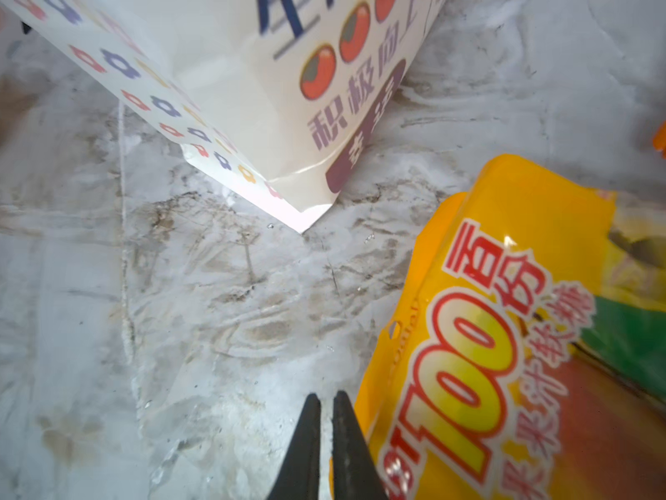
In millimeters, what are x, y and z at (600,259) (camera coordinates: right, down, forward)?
(76, 3, 81)

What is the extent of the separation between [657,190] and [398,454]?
166mm

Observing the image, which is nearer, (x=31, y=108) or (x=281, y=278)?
(x=281, y=278)

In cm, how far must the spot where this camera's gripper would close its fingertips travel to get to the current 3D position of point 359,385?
5.3

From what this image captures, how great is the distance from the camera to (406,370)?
0.086 metres

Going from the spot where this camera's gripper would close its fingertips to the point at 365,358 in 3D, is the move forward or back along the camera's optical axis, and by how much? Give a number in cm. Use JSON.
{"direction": "forward", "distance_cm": 5.2}

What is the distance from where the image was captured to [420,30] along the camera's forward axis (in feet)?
0.451

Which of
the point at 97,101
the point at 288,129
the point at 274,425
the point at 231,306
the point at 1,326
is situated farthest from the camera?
the point at 97,101

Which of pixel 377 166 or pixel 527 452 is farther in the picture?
pixel 377 166

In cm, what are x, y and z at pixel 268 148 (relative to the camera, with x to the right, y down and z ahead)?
(-2.4, -3.5, 10.2)

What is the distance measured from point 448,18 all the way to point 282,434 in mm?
259

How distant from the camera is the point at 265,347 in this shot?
160 mm

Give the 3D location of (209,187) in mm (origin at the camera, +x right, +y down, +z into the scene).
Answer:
(-89, -42, 199)

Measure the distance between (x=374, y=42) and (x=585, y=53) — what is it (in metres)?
0.143

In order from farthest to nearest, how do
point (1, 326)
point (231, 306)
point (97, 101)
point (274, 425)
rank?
point (97, 101) → point (1, 326) → point (231, 306) → point (274, 425)

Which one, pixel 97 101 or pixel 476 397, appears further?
pixel 97 101

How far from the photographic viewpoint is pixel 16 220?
0.241 m

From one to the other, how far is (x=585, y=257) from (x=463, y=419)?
5.5 cm

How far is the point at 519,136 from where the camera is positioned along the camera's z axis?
0.511 feet

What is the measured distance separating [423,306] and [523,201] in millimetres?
43

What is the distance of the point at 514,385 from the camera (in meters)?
0.078

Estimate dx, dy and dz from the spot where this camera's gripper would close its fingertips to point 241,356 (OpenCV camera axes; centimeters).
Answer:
(-5.1, 0.8, 6.8)

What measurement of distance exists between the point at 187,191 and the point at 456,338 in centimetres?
19.7

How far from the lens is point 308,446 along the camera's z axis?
0.070 m

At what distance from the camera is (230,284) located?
17.5 cm

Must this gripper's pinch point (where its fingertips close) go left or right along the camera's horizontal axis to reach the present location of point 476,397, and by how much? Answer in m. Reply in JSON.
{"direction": "right", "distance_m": 0.043}

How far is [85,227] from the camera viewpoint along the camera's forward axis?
0.716ft
